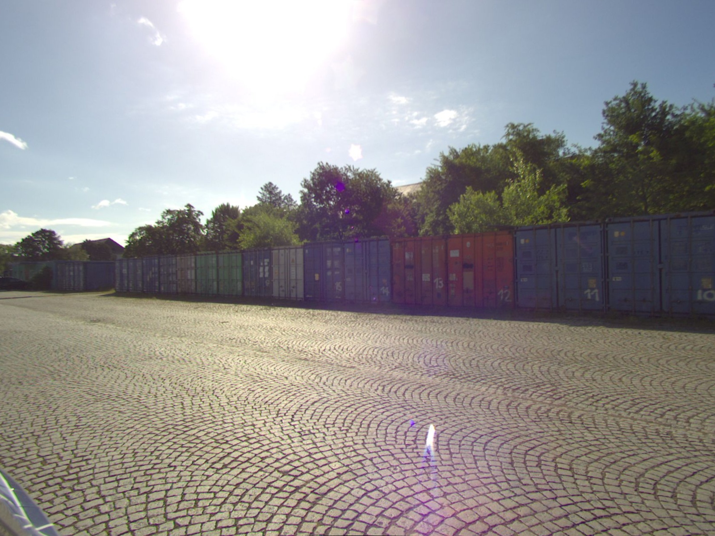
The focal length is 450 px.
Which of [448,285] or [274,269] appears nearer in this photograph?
[448,285]

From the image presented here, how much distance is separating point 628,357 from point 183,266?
1017 inches

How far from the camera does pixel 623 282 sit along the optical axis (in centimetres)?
1196

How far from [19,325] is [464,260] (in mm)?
14994

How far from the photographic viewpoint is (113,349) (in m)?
9.51

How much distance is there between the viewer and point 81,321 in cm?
1693

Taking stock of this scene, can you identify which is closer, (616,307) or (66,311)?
(616,307)

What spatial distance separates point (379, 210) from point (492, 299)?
33.2 metres

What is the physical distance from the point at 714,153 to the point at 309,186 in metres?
35.1

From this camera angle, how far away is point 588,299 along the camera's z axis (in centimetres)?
1254

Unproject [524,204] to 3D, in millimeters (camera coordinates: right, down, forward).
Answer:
(7442, -2735, 19731)

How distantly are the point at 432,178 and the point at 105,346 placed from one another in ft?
113

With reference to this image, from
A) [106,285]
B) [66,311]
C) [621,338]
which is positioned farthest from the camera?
[106,285]

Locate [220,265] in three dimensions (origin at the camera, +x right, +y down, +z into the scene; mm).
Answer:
(-7715, -103, 25226)

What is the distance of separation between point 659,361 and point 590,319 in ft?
18.0

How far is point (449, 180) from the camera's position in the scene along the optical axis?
39309 millimetres

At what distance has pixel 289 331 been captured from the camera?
11838mm

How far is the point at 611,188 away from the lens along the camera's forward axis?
1074 inches

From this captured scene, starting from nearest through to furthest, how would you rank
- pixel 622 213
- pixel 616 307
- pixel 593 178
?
pixel 616 307, pixel 622 213, pixel 593 178

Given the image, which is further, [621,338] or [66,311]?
[66,311]

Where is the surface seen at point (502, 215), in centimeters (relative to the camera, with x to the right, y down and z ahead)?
(637, -223, 1948)

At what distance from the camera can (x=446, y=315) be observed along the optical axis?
14.4 metres

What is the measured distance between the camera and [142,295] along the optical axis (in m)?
31.7
